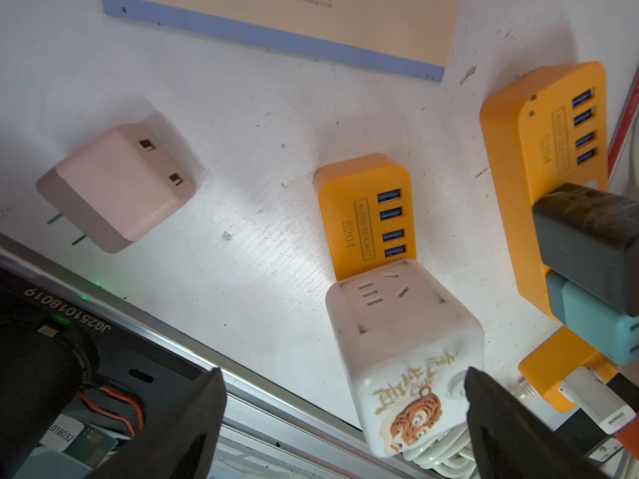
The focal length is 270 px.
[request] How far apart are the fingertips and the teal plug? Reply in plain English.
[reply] The Euclidean distance from the gripper fingertips to the teal plug is 16.0 centimetres.
